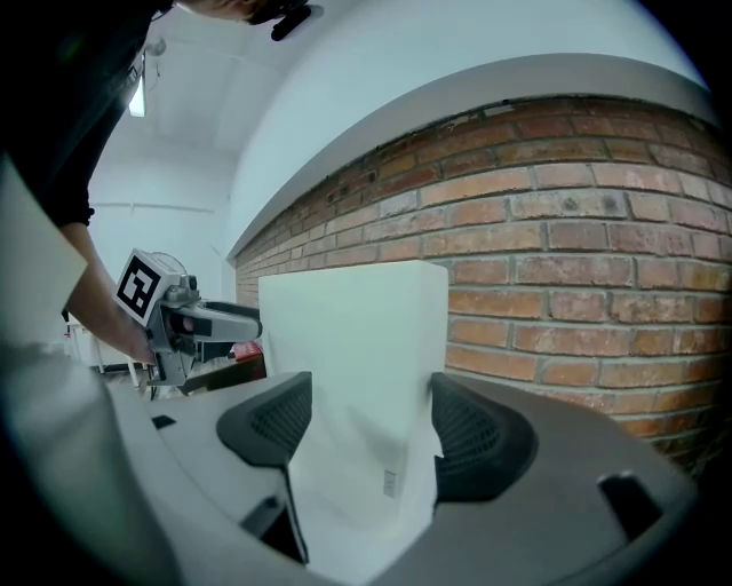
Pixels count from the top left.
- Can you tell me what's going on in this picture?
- A gripper with dark ridged fingers holds a pale, boxy object in a room, while a person on the left holds another gripper-like device with a black-and-white square marker on it.
- The spot at pixel (236, 165) and the spot at pixel (500, 348): which is further from the camera?
- The spot at pixel (236, 165).
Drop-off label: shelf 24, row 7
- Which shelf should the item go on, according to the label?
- Shelf 24
- Tell me the distance from the viewpoint to the spot seen at (353, 367).
- Roughly 9.7 cm.
- Estimate depth: the spot at pixel (461, 164).
- Roughly 29.5 cm.
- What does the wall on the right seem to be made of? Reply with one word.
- Brick
- How far is the spot at pixel (321, 181) from where the picture was taken?
- Roughly 62.0 cm.
